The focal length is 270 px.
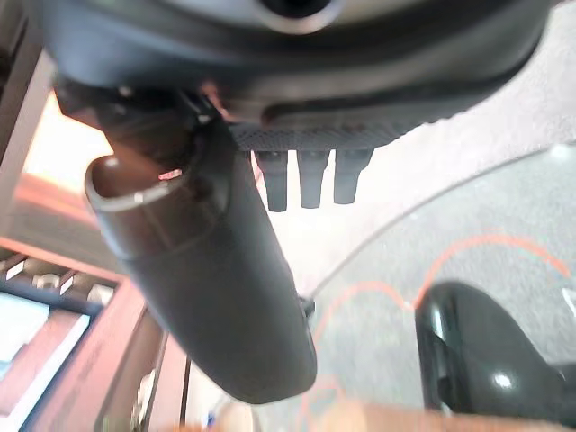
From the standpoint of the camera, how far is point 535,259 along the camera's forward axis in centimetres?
48.3

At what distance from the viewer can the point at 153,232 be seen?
5.3 centimetres

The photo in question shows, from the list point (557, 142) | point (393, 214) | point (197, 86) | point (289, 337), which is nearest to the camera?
point (197, 86)

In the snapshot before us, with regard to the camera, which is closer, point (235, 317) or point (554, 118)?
point (235, 317)

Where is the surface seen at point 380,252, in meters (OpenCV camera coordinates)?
(0.293, 0.082, 0.846)

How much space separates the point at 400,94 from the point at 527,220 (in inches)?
25.17

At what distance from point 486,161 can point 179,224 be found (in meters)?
0.78

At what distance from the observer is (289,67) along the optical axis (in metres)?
0.05

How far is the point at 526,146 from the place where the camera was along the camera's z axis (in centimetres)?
57.4

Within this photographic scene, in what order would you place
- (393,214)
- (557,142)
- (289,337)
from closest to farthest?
(289,337) < (557,142) < (393,214)

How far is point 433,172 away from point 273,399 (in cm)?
83.6

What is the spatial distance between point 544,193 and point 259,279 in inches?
26.34

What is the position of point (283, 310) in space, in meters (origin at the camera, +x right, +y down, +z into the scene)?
(-0.001, 0.022, 0.073)

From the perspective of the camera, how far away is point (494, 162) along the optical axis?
62.3 cm

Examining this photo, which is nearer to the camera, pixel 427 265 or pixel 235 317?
pixel 235 317

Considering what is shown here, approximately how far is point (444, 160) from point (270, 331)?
0.84 m

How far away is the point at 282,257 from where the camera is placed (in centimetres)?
7.5

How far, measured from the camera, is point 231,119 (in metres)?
0.06

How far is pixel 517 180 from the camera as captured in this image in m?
0.56

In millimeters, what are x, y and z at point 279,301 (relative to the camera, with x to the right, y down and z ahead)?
(-2, 20, 71)

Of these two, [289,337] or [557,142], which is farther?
[557,142]

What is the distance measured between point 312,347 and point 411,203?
0.81m

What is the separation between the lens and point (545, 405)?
177 mm
